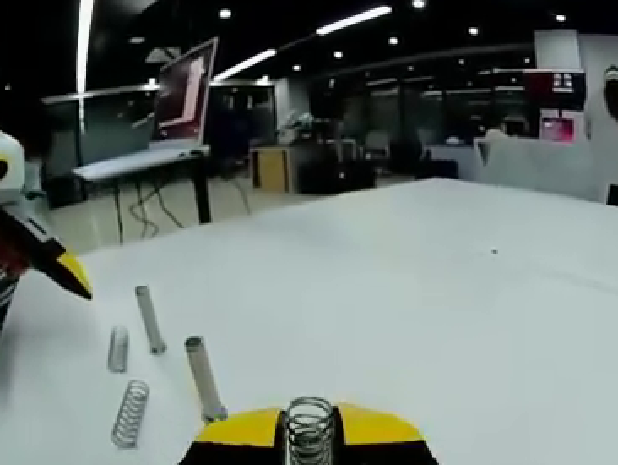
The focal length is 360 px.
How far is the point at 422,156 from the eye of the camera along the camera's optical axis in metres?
4.637

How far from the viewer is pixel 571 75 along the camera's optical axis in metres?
2.218

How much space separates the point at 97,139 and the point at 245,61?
245.2cm

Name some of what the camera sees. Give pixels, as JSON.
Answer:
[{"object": "spring", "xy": [313, 459]}]

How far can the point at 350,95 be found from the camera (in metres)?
5.009

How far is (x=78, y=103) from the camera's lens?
165.58 inches

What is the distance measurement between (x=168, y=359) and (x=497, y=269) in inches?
14.73

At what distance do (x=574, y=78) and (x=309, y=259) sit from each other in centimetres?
313.3

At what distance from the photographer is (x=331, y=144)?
499.4 cm

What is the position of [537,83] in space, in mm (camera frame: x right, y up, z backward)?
(2101, 1391, -2602)

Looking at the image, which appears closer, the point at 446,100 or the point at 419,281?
the point at 419,281

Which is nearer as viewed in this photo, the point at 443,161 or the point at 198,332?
the point at 198,332

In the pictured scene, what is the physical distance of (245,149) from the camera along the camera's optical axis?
5099 mm

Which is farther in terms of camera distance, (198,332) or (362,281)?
(362,281)

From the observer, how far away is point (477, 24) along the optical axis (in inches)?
152.71

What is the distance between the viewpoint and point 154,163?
64.0 centimetres

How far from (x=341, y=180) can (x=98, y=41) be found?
376.0 cm

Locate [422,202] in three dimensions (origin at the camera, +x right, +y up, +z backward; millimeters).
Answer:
(266, 73, -807)
